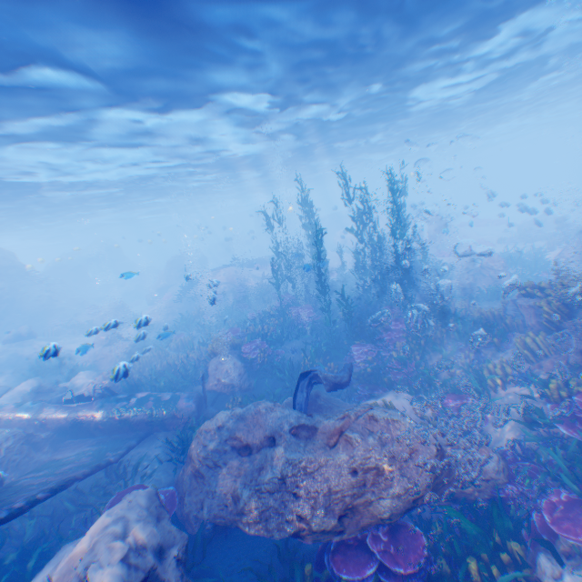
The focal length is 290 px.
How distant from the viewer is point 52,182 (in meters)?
21.2

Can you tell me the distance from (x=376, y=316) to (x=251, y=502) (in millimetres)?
11438

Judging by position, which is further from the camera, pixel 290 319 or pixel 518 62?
pixel 518 62

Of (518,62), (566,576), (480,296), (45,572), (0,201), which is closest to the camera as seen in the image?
(566,576)

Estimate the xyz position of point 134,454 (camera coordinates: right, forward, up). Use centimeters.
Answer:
(-516, 958, -537)

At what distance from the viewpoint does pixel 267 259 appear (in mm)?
32062

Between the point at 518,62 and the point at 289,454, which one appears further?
the point at 518,62

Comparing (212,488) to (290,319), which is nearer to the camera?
(212,488)

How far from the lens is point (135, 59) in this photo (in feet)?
32.8

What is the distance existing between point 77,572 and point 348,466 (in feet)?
15.2

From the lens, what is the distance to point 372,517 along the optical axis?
209 inches

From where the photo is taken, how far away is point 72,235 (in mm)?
55469

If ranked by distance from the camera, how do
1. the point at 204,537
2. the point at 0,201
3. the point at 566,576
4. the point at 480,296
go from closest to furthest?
the point at 566,576
the point at 204,537
the point at 480,296
the point at 0,201

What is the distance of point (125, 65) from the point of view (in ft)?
33.3

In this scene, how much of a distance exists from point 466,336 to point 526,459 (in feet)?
17.3

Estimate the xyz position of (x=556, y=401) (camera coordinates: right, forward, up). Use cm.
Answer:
(619, 680, -258)

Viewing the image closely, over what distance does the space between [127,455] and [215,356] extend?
490cm

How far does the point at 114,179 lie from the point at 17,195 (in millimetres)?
7110

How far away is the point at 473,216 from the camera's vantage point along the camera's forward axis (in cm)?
6072

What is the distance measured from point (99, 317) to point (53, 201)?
11.4m

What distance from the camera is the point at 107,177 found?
22984 millimetres

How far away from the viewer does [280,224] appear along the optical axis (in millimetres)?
18344

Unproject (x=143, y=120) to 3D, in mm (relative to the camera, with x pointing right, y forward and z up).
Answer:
(-7411, 14594, 8551)
